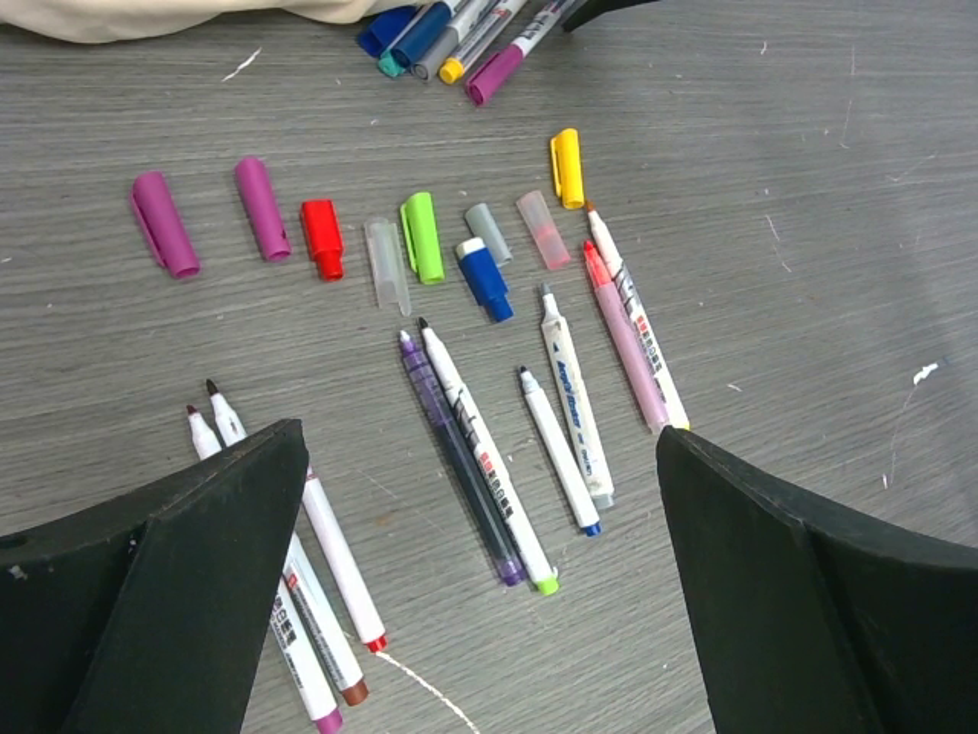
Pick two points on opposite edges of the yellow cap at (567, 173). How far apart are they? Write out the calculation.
Actual span ≈ 4.2 cm
Opposite edges: (563, 131), (571, 208)
Span in pixels = √((571 − 563)² + (208 − 131)²) = 77 px
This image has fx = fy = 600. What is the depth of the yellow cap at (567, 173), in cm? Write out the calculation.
Distance = focal length × actual span ÷ span in pixels = 600 × 4.2 ÷ 77 = 32.7 cm
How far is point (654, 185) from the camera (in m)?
0.34
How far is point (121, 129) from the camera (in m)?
0.24
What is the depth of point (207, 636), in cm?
9.7
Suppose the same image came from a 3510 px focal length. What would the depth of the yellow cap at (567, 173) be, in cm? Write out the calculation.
Distance = focal length × actual span ÷ span in pixels = 3510 × 4.2 ÷ 77 = 191.5 cm
